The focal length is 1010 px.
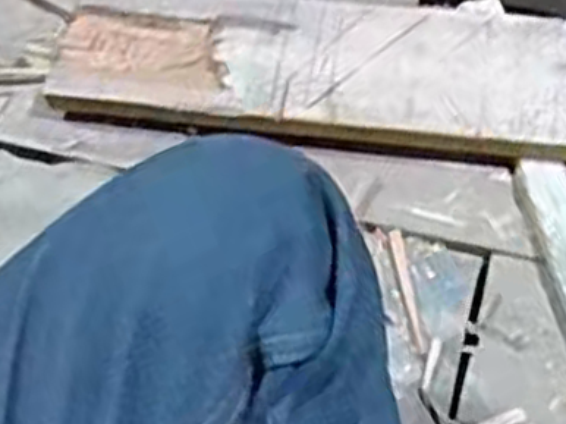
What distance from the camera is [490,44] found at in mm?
748

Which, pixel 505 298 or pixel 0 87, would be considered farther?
pixel 0 87

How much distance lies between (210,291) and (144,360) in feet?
0.128

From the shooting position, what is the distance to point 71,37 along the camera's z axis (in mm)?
816

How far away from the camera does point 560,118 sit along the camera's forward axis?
711mm

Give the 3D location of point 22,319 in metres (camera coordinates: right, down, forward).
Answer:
(-0.110, 0.045, 0.441)

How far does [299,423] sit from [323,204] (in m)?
0.095

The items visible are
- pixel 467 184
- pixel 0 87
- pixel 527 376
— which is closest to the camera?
pixel 527 376

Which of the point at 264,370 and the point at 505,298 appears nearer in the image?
the point at 264,370

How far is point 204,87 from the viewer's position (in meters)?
0.758

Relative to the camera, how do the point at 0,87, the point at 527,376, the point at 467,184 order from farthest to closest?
1. the point at 0,87
2. the point at 467,184
3. the point at 527,376

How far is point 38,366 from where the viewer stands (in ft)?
1.418

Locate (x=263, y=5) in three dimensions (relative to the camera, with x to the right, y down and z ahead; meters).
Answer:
(-0.016, -0.163, 0.790)

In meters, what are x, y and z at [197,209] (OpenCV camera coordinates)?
(-0.037, -0.002, 0.448)

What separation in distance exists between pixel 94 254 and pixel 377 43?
379 mm

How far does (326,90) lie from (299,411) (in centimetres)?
34.6

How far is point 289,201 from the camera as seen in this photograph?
1.478 ft

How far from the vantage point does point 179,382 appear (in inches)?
16.88

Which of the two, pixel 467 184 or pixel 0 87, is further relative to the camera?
pixel 0 87

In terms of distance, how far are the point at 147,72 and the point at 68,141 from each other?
8.1 centimetres

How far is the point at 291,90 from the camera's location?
743mm

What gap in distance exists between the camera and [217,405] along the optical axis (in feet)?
1.407

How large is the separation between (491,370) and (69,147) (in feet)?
1.171
